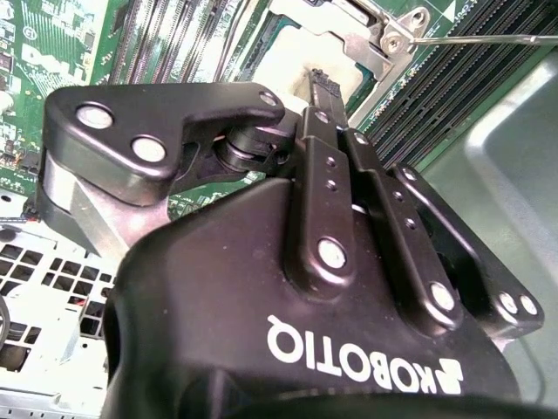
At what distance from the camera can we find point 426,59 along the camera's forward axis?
0.154m

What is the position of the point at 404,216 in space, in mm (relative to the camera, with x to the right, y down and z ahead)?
(31, 2, 84)

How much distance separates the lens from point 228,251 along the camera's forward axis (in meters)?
0.062

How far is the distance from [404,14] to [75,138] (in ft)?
0.447

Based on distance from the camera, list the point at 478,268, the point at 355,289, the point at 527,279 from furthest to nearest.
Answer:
the point at 527,279
the point at 478,268
the point at 355,289

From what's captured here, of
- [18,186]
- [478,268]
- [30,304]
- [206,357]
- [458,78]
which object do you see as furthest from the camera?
[30,304]

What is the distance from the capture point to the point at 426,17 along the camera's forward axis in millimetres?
142

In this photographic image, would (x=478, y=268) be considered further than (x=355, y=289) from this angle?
Yes

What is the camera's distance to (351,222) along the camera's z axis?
7.4cm

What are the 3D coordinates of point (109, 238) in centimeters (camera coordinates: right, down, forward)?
(-3.4, 0.6, 6.9)

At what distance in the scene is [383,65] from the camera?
0.492 ft

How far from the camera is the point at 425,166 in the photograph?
7.71 inches

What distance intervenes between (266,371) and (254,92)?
0.267 feet

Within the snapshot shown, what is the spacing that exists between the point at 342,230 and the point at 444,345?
3.0cm

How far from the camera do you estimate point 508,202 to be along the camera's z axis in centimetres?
15.1

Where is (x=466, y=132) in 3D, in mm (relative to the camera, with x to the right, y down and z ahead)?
(100, -40, 182)

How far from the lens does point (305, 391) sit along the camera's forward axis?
0.049 m

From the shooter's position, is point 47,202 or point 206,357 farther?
point 47,202

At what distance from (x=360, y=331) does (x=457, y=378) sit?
0.068 ft

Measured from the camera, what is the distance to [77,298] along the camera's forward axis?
24.3 centimetres

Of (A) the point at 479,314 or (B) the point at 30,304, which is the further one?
(B) the point at 30,304

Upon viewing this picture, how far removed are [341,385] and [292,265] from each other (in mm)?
21

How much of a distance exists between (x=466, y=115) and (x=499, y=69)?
0.024 meters
